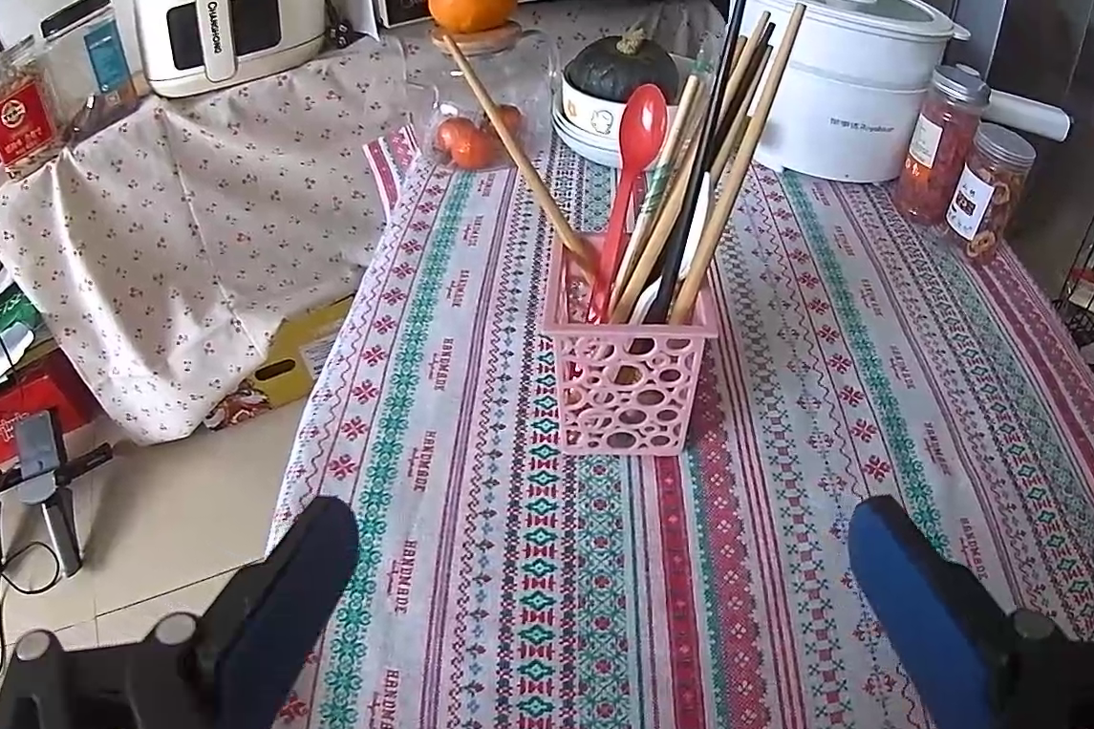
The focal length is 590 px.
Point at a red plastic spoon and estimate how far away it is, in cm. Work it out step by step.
Pixel: (645, 124)
Edges: (591, 294), (657, 86)
Apparent size = √((657 - 591)² + (294 - 86)²) = 218 px
Actual size ≈ 11.2 cm
Distance from the camera = focal length × actual size / apparent size = 590 × 11.2 / 218 = 30.3 cm
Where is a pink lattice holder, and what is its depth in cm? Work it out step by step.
Pixel: (624, 378)
Edges: (553, 345), (700, 367)
Apparent size = √((700 - 553)² + (367 - 345)²) = 149 px
Actual size ≈ 6.8 cm
Distance from the camera = focal length × actual size / apparent size = 590 × 6.8 / 149 = 26.9 cm
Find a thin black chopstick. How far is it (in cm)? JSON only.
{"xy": [672, 253], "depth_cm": 26.7}
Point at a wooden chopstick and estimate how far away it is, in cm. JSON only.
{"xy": [719, 215], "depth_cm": 24.1}
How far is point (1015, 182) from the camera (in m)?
0.387
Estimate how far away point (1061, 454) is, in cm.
30.4
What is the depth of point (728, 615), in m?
0.251
